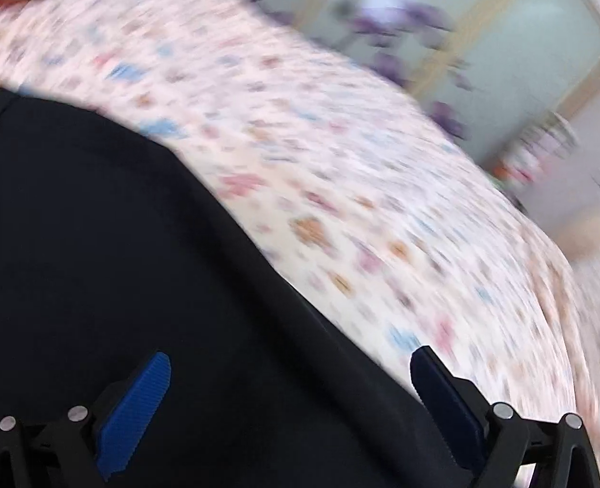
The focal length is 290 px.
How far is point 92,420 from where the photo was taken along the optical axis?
53 millimetres

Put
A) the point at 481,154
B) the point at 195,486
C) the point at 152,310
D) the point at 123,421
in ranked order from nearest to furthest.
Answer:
the point at 123,421 → the point at 195,486 → the point at 152,310 → the point at 481,154

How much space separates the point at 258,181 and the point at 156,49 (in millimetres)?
288

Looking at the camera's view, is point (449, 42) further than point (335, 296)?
Yes

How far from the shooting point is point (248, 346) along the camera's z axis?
0.526 ft

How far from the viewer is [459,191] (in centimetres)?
65.9

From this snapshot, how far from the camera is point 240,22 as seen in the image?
56.6 cm

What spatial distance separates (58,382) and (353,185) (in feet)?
1.09

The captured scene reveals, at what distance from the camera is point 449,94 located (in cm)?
155.2

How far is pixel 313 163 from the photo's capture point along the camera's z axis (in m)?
0.33

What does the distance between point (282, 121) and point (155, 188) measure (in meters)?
0.23

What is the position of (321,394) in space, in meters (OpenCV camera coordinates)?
(0.014, 0.092, 0.163)

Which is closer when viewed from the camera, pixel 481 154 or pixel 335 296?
pixel 335 296

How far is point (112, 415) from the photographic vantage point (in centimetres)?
5.7

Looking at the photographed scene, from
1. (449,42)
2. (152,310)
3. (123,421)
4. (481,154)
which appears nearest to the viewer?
(123,421)

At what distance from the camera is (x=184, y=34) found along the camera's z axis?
0.39 metres

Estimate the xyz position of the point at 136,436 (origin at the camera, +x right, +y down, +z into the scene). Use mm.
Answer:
(-51, 59, 66)

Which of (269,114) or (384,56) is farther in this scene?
(384,56)

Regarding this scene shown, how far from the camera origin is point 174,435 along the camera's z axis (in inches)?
4.34

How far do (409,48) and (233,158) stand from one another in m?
1.80

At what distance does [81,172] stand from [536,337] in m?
0.78

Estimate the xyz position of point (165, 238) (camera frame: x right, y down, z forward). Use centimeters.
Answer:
(-8.4, -0.5, 17.0)

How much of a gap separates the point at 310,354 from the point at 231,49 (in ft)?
1.72
